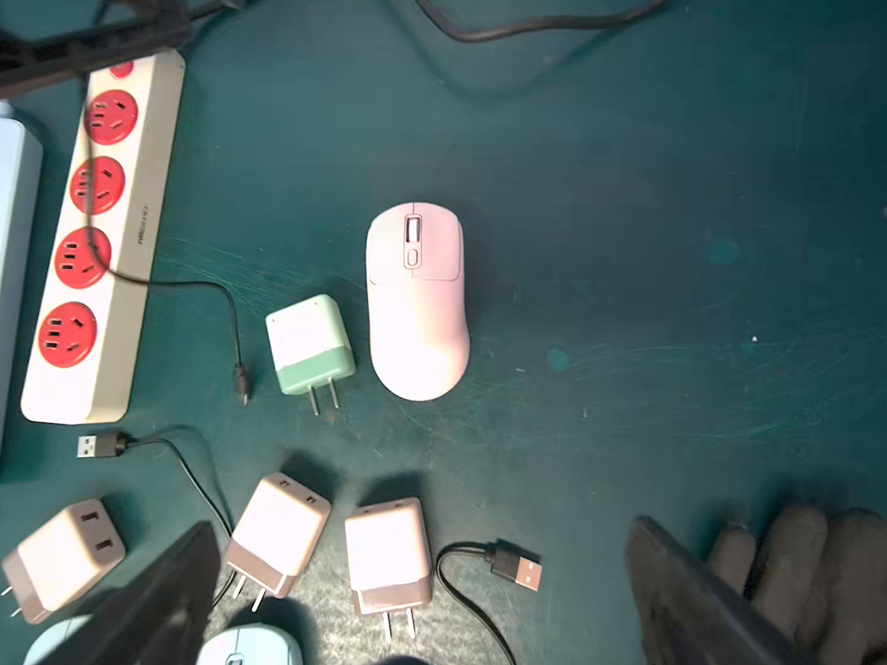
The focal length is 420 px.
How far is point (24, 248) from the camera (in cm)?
28.4
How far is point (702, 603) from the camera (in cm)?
6.8
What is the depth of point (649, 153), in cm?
27.6
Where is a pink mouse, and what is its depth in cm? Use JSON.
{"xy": [415, 235], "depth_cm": 24.6}
